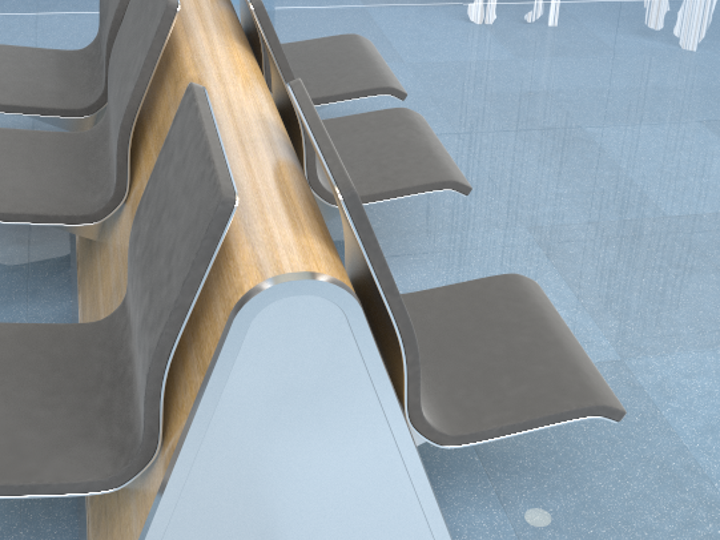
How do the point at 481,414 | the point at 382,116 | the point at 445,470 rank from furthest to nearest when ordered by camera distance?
the point at 382,116 > the point at 445,470 > the point at 481,414

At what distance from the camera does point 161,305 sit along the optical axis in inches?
76.7

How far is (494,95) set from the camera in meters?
4.63

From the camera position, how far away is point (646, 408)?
2.87 metres

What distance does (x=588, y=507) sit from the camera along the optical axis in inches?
101

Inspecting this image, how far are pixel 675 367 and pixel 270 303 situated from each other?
1.55 m

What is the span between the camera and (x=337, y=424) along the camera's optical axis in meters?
1.97

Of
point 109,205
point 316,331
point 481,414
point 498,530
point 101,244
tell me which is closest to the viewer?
point 316,331

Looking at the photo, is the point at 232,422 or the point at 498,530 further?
the point at 498,530

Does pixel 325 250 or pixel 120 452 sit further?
pixel 120 452

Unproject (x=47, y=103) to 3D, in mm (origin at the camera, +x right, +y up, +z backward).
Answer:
(-881, 473, -3376)

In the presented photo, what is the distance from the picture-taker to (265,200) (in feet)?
6.66

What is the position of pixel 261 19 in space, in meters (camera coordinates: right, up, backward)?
(-0.22, 0.57, -2.67)

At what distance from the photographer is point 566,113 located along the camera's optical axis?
450 centimetres

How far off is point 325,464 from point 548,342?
0.59m

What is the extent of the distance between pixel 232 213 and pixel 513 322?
32.3 inches

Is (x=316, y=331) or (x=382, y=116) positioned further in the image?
(x=382, y=116)

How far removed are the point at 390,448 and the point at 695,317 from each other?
5.00ft

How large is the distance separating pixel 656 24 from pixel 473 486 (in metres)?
3.26

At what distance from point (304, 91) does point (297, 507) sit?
75 centimetres

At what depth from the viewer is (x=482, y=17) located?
17.7ft

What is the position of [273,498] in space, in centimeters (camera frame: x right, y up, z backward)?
(-14, -38, -201)

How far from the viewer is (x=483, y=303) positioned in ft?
8.21
